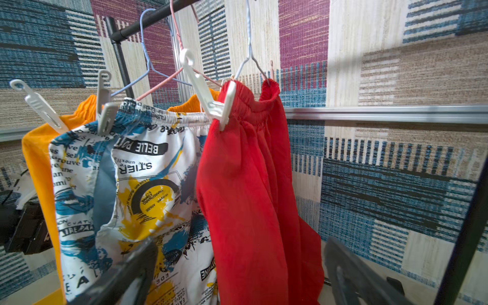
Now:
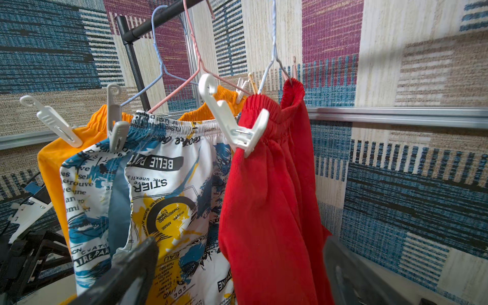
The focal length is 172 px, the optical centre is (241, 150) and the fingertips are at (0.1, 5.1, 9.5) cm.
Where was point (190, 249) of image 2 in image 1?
[174, 235]
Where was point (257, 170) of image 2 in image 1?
[231, 141]
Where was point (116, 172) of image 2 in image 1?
[103, 153]
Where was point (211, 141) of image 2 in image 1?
[195, 132]
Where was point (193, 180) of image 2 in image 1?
[177, 166]
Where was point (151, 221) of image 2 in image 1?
[135, 202]
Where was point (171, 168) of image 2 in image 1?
[156, 153]
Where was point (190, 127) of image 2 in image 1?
[174, 117]
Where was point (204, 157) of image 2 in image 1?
[188, 146]
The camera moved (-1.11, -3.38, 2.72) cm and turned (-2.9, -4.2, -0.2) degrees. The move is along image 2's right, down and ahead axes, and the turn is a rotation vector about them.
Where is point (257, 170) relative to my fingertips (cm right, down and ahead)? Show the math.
In image 1: (231, 141)
Lens distortion: small
Without the rotation = (231, 141) rotated by (2.9, 4.2, 0.2) degrees = (244, 132)
Parallax in y = 132 - 170 = -38 px
Pixels from centre = 132 - 150 = -18 px
Depth = (focal length * move down - pixels from centre * move ahead) / parallax = (172 * (-3.38) - (-18) * 2.72) / (-38) = (-581.36 - (-48.96)) / (-38) = -532.4 / (-38) = 14.0 cm
Right of the camera = (x - centre x) * depth / focal length = (257 - 241) * 14.0 / 172 = 1.3 cm
Down from the camera = (y - centre y) * depth / focal length = (170 - 150) * 14.0 / 172 = 1.6 cm
From the fingertips = (right, down, depth) - fingertips = (1.3, 1.6, 14.0) - (0.1, 5.1, 9.5) = (1.2, -3.5, 4.5) cm
Is that point where the fingertips would close? no
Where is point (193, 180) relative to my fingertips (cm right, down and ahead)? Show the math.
In image 1: (177, 166)
Lens distortion: small
Without the rotation = (177, 166) rotated by (2.9, 4.2, 0.2) degrees = (191, 157)
Parallax in y = 157 - 180 = -23 px
Pixels from centre = 157 - 150 = 7 px
Depth = (focal length * move down - pixels from centre * move ahead) / parallax = (172 * (-3.38) - 7 * 2.72) / (-23) = (-581.36 - 19.04) / (-23) = -600.4 / (-23) = 26.1 cm
Right of the camera: about -7.3 cm
Down from the camera: about 4.2 cm
From the fingertips = (right, down, depth) - fingertips = (-7.3, 4.2, 26.1) - (0.1, 5.1, 9.5) = (-7.4, -0.9, 16.6) cm
Is that point where the fingertips would close? no
